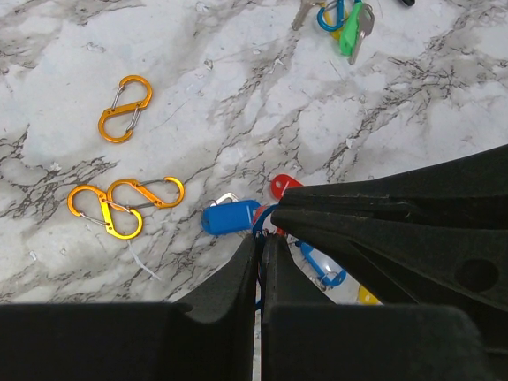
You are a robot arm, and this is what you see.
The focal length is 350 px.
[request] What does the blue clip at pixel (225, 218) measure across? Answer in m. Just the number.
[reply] 0.022
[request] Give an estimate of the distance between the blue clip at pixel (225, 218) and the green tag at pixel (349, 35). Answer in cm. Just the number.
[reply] 19.2
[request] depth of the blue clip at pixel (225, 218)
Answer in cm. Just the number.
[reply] 25.8
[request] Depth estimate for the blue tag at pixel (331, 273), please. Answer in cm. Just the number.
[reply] 28.3
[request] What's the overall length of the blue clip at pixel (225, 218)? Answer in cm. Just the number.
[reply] 4.0
